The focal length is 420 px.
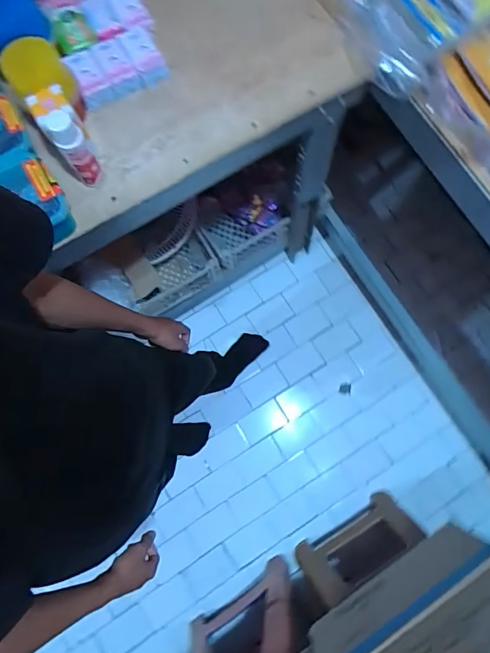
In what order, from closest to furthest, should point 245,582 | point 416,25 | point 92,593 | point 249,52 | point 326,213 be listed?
1. point 92,593
2. point 416,25
3. point 249,52
4. point 245,582
5. point 326,213

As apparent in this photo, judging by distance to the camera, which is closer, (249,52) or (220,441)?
(249,52)

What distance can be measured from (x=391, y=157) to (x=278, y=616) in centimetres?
152.7

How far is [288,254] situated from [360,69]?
2.527 feet

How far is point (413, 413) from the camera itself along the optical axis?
1362 mm

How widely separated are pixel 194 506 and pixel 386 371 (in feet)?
2.504

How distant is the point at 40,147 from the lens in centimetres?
71.2

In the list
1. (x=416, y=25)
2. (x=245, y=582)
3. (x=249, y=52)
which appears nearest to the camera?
(x=416, y=25)

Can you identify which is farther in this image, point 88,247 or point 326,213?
point 326,213

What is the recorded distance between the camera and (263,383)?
4.628ft

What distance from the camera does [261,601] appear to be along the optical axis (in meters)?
1.283

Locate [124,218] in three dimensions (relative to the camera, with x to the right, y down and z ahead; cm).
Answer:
(-20.0, -18.0, 71.6)

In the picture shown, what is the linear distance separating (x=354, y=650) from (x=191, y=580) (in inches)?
27.92

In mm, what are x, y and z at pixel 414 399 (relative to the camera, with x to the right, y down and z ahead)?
(567, 242, 1373)

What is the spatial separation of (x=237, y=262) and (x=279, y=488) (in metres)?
0.731

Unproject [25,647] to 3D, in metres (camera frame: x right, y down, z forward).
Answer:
(-0.239, 0.351, 0.471)

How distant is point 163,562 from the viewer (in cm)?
130.7

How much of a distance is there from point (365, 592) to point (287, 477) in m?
0.520

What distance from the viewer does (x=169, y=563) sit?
4.289 feet

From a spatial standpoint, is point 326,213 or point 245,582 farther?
point 326,213

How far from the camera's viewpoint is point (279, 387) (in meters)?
1.400

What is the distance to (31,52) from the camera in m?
0.647

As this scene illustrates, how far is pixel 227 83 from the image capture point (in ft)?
2.521
